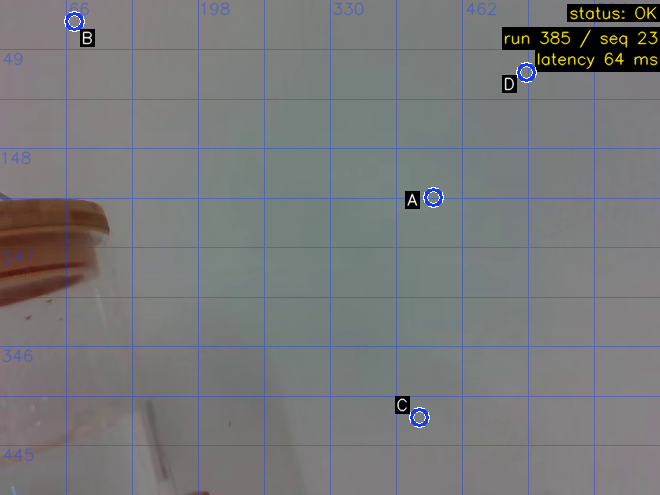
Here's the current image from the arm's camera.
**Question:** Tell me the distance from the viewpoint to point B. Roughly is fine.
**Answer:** Around 48 cm

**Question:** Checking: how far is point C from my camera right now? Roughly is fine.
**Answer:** Around 41 cm

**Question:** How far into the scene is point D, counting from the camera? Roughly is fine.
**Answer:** Around 40 cm

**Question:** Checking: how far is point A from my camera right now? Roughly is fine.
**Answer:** Around 41 cm

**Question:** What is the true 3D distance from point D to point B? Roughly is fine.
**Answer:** Around 34 cm

